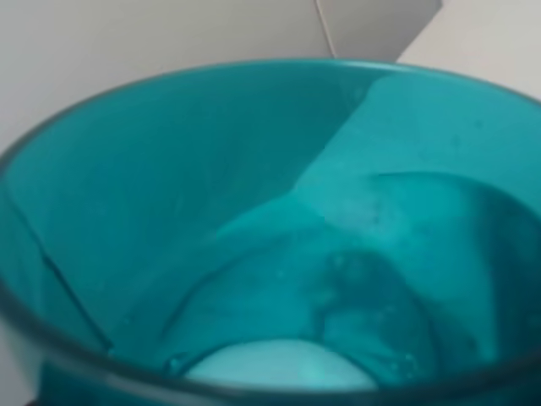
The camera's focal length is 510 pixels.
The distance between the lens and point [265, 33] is 55.5 cm.
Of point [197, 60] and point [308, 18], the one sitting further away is point [308, 18].
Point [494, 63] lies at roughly 48.2 cm from the camera.
